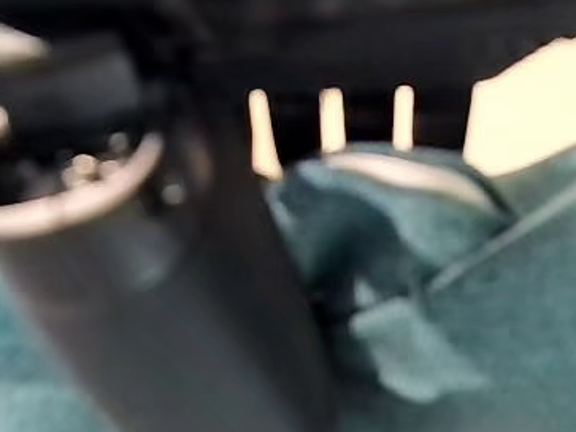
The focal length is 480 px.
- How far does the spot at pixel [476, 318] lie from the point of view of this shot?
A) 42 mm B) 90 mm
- B
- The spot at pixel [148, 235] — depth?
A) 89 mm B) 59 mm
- B
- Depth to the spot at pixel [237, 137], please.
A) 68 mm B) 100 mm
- A
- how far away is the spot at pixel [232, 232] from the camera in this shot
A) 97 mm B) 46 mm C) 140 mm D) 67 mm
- D
